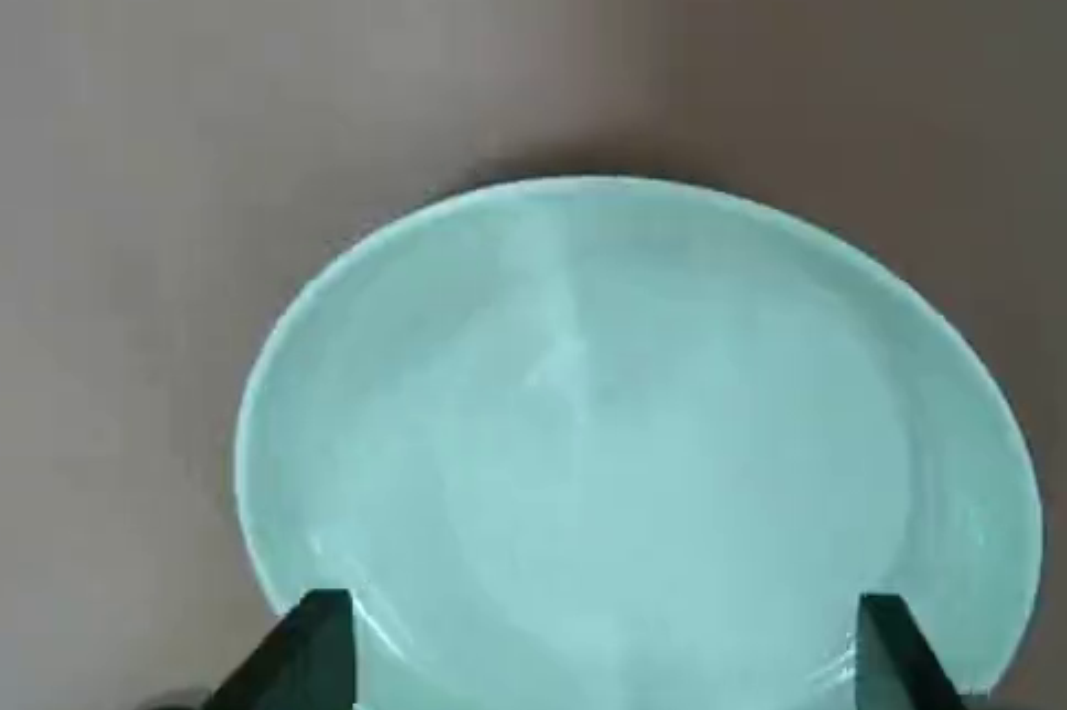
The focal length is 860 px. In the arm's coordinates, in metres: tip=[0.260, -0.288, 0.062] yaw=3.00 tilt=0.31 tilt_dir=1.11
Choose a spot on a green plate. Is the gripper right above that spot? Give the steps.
Green plate: at (636, 492)
Spot straight below the gripper: (654, 422)
Error right in the image ≈ -0.005 m
Error up in the image ≈ -0.021 m
Image right, in the arm's axes = (cos(yaw), sin(yaw)) = (cos(3.00), sin(3.00)) = (-0.990, 0.141)
Image up, in the arm's axes = (-sin(yaw), cos(yaw)) = (-0.141, -0.990)
Move = error right × image right + error up × image up = -0.005 × (-0.990, 0.141) + (-0.021) × (-0.141, -0.990) = (0.008, 0.020) m
Target = tip + move = (0.260, -0.288) + (0.008, 0.020) = (0.268, -0.268) m
Distance to move = √(0.008² + 0.020²) = 0.022 m
Lined up (within 0.02 m)? 0.022 ≥ 0.02, so no
